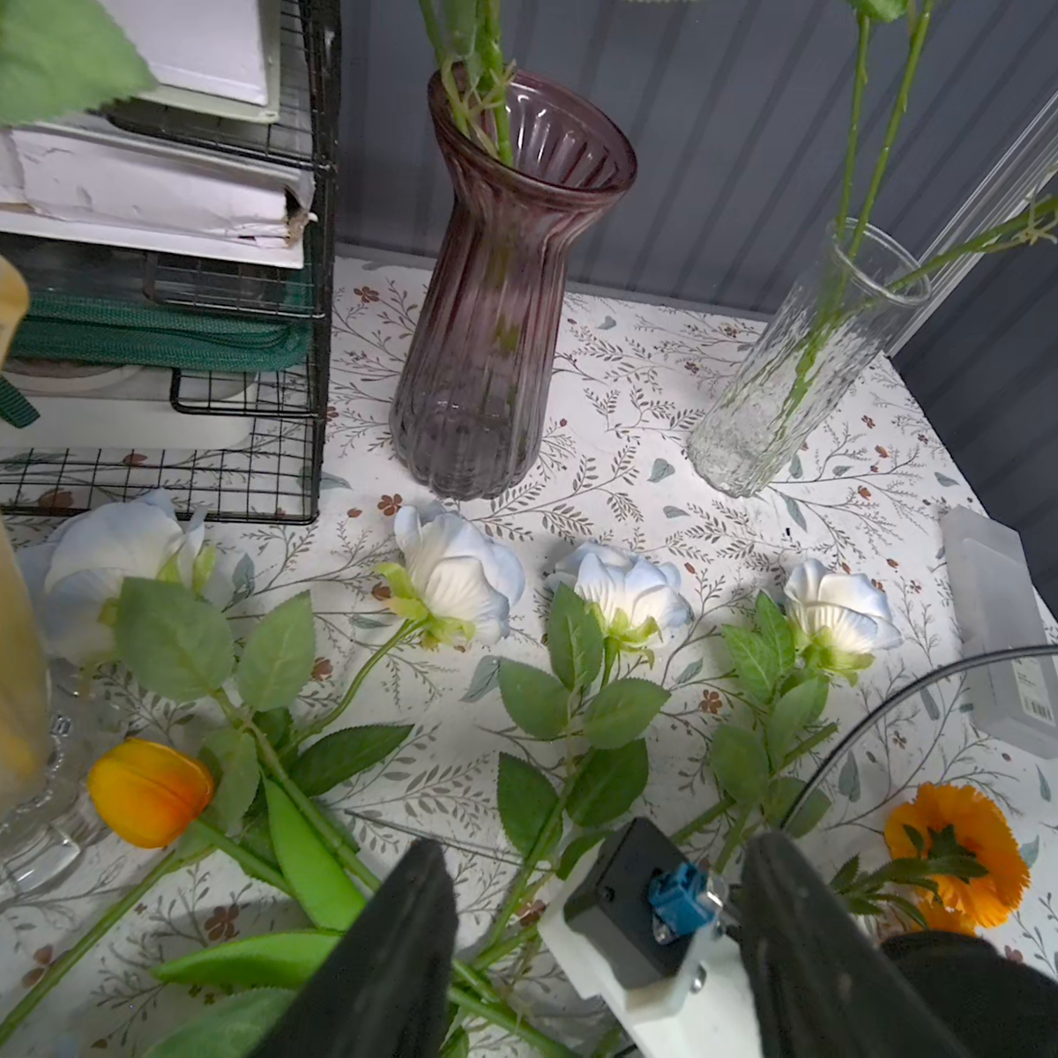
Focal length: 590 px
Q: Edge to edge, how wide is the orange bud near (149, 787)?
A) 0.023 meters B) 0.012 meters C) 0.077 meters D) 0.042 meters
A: D
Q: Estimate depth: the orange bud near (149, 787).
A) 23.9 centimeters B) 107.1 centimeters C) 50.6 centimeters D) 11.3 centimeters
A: A
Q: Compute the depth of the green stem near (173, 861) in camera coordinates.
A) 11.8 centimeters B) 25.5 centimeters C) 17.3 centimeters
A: B
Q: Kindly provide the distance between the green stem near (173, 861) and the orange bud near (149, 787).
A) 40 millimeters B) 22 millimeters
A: A
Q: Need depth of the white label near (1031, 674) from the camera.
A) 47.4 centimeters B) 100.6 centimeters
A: A
